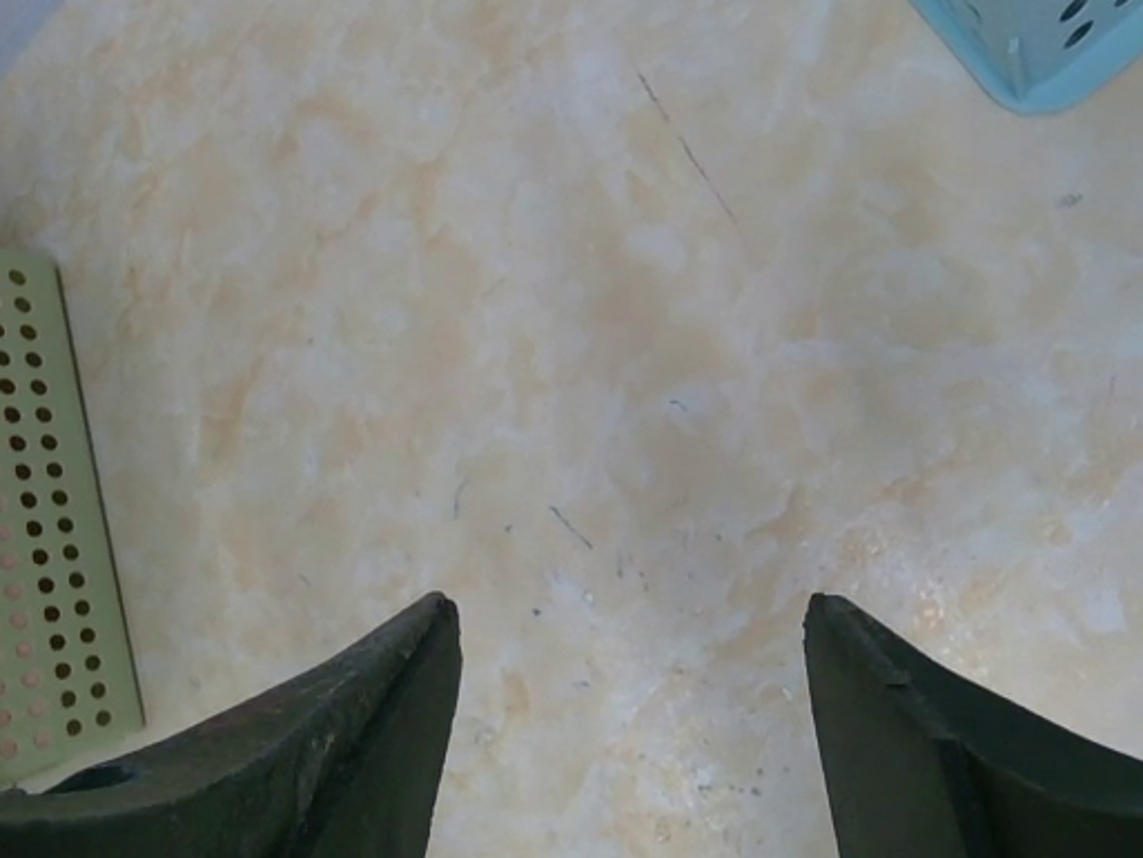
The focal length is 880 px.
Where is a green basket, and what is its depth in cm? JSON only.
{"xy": [43, 689], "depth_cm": 43.1}
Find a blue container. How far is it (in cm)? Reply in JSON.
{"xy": [1043, 25], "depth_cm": 22.0}
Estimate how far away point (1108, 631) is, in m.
0.26
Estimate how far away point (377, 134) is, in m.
0.37
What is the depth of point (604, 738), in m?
0.34
